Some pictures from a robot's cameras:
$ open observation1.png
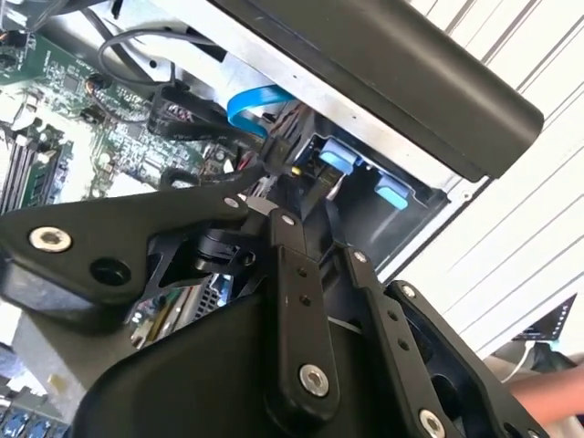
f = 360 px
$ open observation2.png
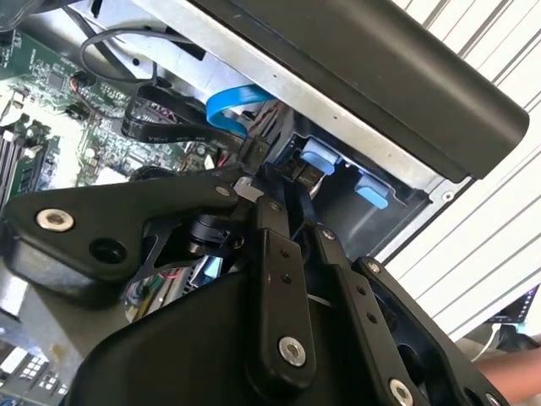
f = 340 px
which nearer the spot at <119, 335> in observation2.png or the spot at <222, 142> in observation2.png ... the spot at <119, 335> in observation2.png
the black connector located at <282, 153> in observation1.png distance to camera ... 14.9 cm
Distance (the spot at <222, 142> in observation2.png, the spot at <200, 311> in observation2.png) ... 7.9 cm
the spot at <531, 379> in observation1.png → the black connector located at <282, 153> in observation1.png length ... 66.2 cm
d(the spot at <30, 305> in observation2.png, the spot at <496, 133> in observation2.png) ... 15.9 cm
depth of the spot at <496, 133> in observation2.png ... 13.0 cm
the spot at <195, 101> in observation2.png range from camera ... 27.5 cm
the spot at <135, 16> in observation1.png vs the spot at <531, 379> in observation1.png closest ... the spot at <135, 16> in observation1.png
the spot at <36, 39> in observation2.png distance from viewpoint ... 27.2 cm
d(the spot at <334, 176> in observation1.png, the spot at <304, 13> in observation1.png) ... 7.4 cm
